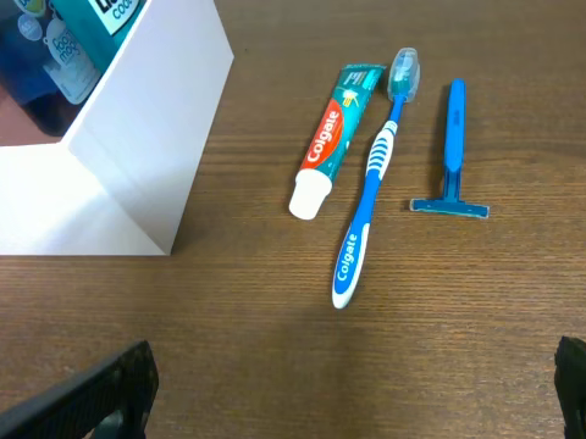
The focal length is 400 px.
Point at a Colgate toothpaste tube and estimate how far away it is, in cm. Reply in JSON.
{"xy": [358, 78], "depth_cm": 28.5}
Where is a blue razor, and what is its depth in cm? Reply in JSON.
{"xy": [448, 205], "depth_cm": 22.4}
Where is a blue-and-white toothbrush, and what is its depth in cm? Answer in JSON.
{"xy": [404, 71], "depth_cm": 27.1}
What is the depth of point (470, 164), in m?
0.248
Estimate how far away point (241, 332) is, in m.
0.203
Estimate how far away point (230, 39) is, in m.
0.353
